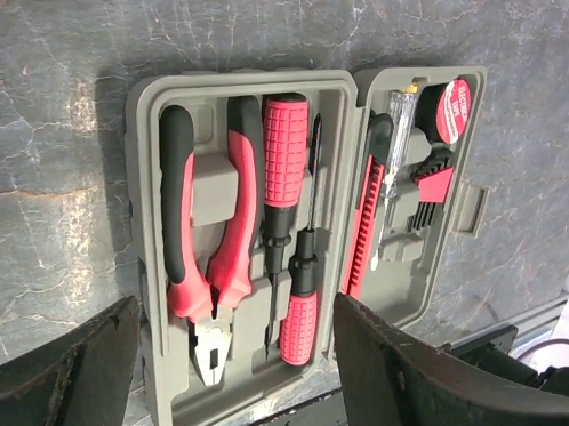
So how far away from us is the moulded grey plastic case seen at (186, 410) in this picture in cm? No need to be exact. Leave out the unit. 27
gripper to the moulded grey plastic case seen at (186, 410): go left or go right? left
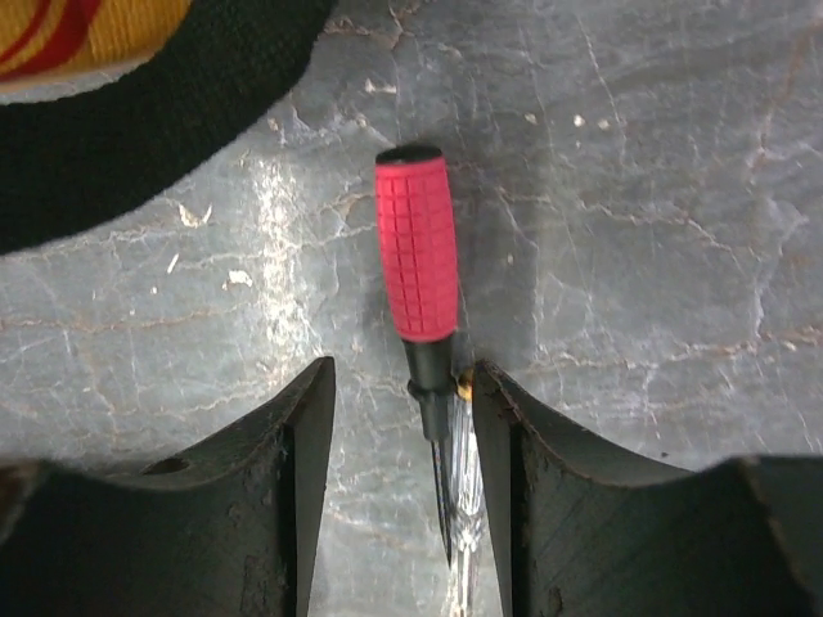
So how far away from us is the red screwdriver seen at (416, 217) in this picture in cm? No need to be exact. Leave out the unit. 14
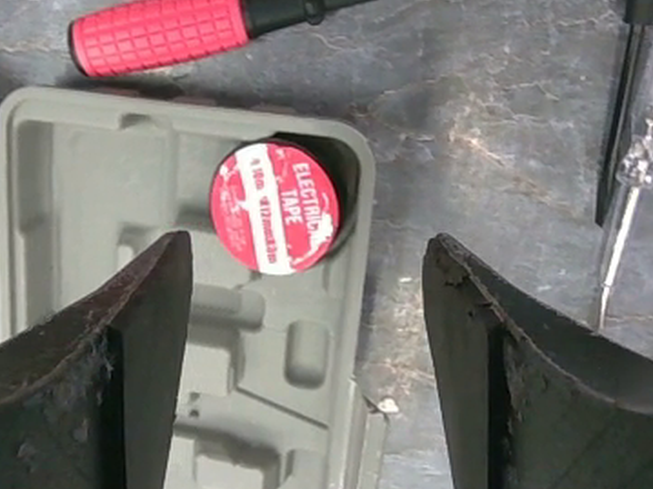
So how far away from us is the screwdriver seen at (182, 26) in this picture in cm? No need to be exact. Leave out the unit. 22
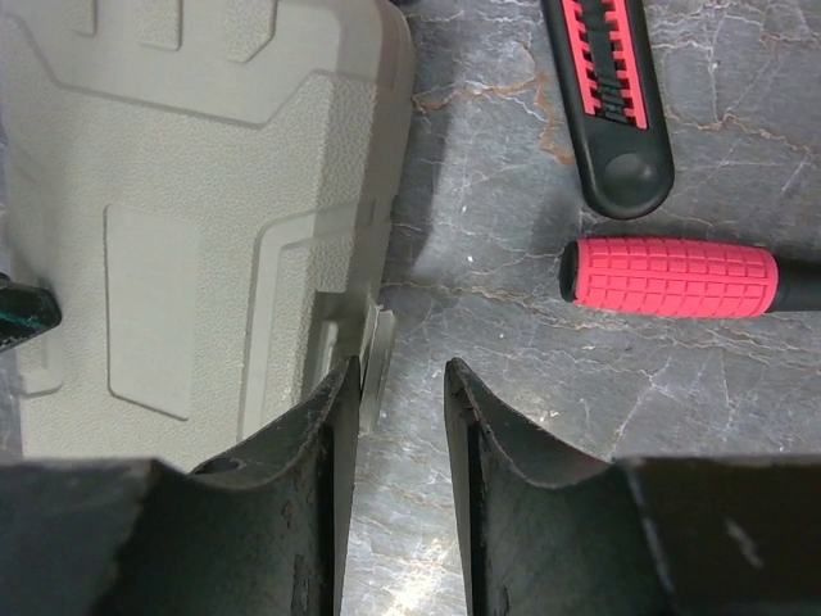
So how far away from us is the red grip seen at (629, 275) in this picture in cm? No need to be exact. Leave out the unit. 14
